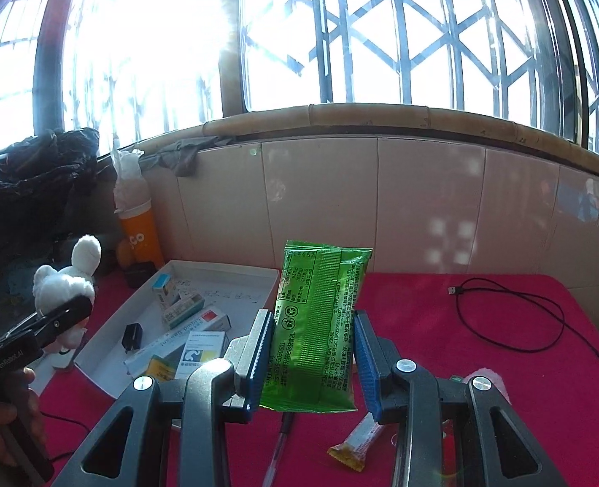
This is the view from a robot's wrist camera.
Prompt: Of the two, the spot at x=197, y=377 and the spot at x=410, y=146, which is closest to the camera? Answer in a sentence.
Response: Of the two, the spot at x=197, y=377 and the spot at x=410, y=146, the one nearest the camera is the spot at x=197, y=377.

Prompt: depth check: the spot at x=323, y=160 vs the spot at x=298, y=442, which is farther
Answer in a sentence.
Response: Given the spot at x=323, y=160 and the spot at x=298, y=442, the farther one from the lens is the spot at x=323, y=160.

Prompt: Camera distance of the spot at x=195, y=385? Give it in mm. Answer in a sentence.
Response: The estimated depth of the spot at x=195, y=385 from the camera is 65 millimeters.

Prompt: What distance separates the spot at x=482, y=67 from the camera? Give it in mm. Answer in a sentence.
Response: The distance from the camera to the spot at x=482, y=67 is 432 millimeters.

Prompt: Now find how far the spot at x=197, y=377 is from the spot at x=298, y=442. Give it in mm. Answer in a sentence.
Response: In the real scene, the spot at x=298, y=442 and the spot at x=197, y=377 are separated by 219 millimeters, point to point.

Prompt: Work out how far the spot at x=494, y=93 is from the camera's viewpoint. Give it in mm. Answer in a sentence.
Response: From the lens, the spot at x=494, y=93 is about 454 millimeters away.

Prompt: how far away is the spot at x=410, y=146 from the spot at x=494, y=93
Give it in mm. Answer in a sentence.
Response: The distance from the spot at x=494, y=93 to the spot at x=410, y=146 is 415 millimeters.

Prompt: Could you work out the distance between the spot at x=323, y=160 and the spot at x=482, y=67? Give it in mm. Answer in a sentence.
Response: Measured in 3D, the distance from the spot at x=323, y=160 to the spot at x=482, y=67 is 543 millimeters.

